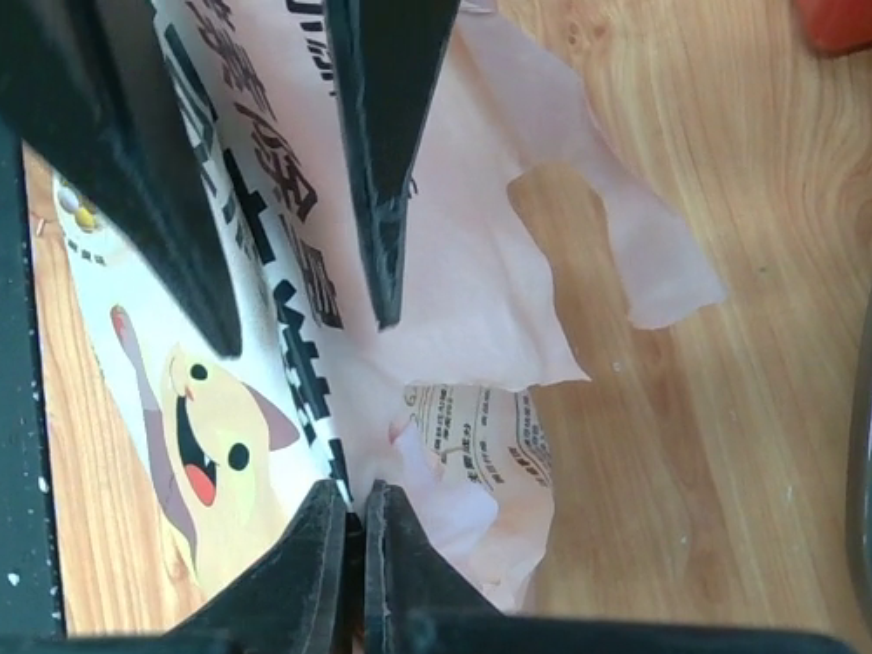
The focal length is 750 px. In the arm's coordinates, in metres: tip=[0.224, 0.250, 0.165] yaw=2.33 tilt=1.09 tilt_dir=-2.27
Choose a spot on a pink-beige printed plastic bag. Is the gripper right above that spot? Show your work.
Pink-beige printed plastic bag: at (405, 410)
Going straight down, the gripper lands at: (424, 537)
Offset right in the picture ≈ 0.014 m (as if seen from straight overhead; perspective puts the point's pixel left of the landing spot)
Offset up in the picture ≈ 0.022 m
Picture right, in the arm's axes = (cos(yaw), sin(yaw)) = (cos(2.33), sin(2.33)) = (-0.688, 0.725)
Picture up, in the arm's axes = (-sin(yaw), cos(yaw)) = (-0.725, -0.688)
Move = offset right × picture right + offset up × picture up = 0.014 × (-0.688, 0.725) + 0.022 × (-0.725, -0.688) = (-0.026, -0.005) m
Goal = tip + move = (0.224, 0.250) + (-0.026, -0.005) = (0.198, 0.245) m
Length of the move = √((-0.026)² + (-0.005)²) = 0.026 m
Lined up (within 0.02 m)? 0.026 ≥ 0.02, so no
